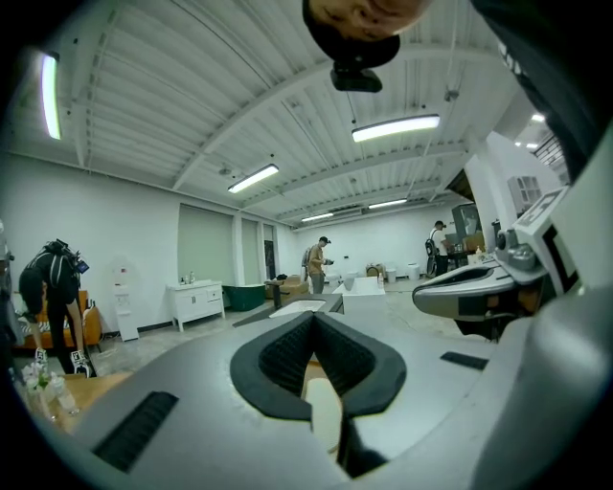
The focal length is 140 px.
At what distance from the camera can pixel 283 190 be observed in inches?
123.52

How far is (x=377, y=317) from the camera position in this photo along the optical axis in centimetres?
162.3

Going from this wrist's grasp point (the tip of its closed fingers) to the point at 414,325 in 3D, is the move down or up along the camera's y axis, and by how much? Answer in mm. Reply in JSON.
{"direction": "down", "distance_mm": 1114}

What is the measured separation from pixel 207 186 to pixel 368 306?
12.100ft

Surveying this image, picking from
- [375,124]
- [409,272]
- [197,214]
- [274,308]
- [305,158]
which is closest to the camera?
[274,308]

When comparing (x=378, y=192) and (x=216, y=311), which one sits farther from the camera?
(x=378, y=192)

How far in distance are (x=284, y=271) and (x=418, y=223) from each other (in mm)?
4790

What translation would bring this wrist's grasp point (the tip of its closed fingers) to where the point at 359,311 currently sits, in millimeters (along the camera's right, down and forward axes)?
(619, 831, 1599)

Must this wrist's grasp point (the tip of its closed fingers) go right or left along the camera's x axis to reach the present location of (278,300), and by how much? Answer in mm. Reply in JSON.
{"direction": "left", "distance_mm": 253}

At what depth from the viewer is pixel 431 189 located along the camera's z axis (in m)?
3.119

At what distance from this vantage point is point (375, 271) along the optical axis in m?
4.441

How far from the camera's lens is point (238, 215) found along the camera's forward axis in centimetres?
377.1

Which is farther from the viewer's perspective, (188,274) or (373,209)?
(373,209)

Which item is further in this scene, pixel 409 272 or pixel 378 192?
pixel 409 272

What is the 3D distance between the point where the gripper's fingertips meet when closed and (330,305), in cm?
94.2

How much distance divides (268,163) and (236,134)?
2.584ft

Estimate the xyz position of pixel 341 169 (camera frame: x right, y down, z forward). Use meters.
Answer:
(0.583, -1.397, 2.563)

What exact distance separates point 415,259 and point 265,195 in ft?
16.362

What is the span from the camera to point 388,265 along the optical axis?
179.17 inches

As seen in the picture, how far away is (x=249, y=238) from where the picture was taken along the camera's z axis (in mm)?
4186

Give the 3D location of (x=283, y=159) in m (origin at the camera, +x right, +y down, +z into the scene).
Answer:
(-0.472, -1.425, 2.242)

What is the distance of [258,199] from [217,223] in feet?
3.889

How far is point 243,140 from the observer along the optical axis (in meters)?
1.682

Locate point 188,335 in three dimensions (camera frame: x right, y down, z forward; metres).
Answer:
(-1.906, 1.443, 1.620)

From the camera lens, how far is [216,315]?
2574 millimetres

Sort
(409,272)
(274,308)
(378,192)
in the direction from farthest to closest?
1. (409,272)
2. (378,192)
3. (274,308)

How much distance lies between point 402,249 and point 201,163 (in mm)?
5681
